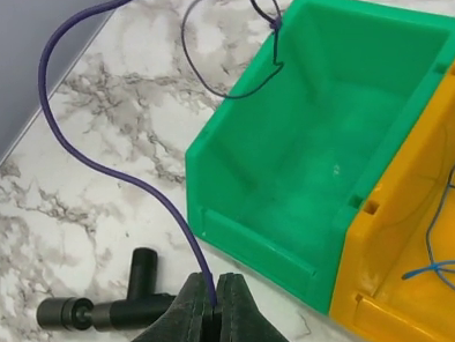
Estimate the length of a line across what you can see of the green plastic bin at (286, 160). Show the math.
Actual span ~ 18.2 cm
Edges: (241, 261), (374, 3)
Span in the image = sqrt((374 - 241)**2 + (261 - 3)**2) = 290 px
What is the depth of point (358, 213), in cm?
23.1
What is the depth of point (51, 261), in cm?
41.9
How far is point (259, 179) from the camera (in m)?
0.35
